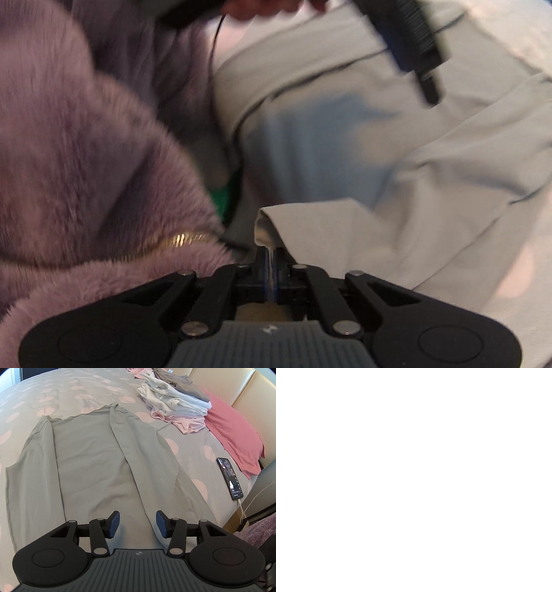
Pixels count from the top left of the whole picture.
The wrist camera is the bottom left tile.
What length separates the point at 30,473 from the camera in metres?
0.198

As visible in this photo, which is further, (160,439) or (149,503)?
(160,439)

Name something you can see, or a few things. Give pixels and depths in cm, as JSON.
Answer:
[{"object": "bed", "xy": [72, 390], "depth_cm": 42.1}, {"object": "lit phone", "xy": [230, 478], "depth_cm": 34.5}, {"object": "pink pillow", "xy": [233, 433], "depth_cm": 44.4}, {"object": "grey-green shirt", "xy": [90, 458], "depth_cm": 25.7}]

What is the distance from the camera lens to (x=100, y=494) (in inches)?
8.76

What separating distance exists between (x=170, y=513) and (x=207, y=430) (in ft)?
1.454

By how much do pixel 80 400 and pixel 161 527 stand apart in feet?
1.657

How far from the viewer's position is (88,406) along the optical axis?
0.362 m

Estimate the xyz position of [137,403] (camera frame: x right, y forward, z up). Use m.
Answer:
(-0.007, 0.438, 0.307)

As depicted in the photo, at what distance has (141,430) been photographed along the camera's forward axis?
33.9cm

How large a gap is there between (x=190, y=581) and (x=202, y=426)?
55.4 cm

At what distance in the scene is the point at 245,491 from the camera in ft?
1.182

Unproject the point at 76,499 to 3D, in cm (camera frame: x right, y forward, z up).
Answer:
(-11.0, 20.6, -3.1)

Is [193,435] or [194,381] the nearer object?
[193,435]

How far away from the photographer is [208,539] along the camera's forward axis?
0.209 ft

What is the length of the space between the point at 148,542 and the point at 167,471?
162mm

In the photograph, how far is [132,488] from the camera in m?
0.244

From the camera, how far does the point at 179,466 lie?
0.310 metres

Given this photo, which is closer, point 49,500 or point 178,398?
point 49,500
